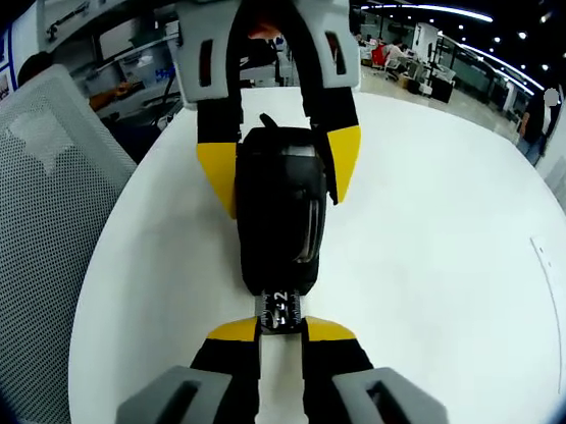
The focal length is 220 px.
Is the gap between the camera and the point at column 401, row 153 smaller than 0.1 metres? Nope
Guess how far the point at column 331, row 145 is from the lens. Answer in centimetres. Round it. 11 centimetres
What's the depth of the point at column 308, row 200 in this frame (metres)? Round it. 0.10 metres
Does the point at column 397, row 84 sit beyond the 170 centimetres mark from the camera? Yep
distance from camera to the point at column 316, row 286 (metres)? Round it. 0.14 metres
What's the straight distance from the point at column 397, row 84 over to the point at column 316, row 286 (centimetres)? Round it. 463 centimetres
